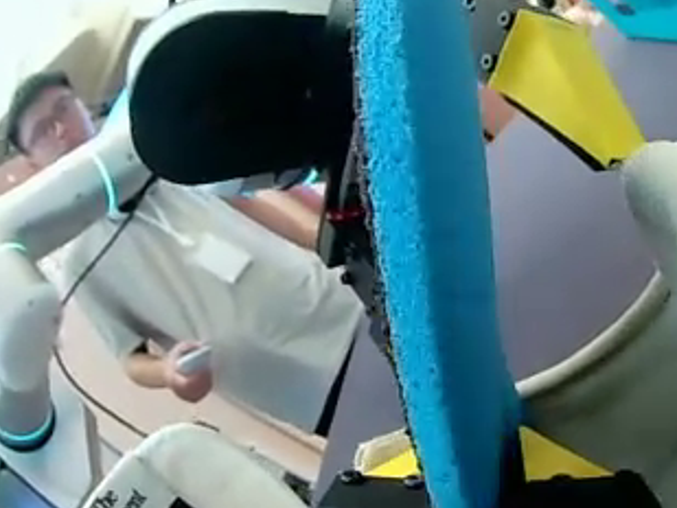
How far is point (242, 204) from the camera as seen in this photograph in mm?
1005

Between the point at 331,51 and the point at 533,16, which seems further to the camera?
the point at 331,51

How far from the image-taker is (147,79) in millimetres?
138

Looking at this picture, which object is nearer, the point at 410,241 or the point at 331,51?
the point at 410,241

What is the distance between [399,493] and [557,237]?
1.005ft

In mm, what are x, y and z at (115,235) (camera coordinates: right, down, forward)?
(-451, -36, 839)

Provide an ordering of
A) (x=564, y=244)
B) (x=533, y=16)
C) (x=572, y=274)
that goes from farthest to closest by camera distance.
(x=564, y=244) → (x=572, y=274) → (x=533, y=16)

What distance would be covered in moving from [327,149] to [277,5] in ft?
0.21

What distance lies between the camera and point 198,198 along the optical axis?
93.3 cm

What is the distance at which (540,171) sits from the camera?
46.1 cm

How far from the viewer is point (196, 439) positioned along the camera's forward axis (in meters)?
0.12

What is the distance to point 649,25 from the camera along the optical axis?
337 millimetres

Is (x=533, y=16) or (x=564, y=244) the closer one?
(x=533, y=16)

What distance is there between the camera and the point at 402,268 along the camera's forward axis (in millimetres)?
62

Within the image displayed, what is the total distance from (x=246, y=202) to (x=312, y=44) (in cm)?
87.3

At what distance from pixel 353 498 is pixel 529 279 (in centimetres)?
30.2

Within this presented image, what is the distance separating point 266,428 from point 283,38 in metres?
3.21

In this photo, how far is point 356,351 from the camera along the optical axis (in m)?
0.76

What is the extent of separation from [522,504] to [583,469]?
19 millimetres

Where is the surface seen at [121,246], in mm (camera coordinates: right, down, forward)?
(-443, -16, 857)

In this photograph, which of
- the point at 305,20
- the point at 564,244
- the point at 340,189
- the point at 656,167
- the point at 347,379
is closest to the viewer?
the point at 656,167

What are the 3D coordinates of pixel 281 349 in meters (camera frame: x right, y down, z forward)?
(-0.118, 0.182, 0.895)

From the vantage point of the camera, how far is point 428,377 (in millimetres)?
63
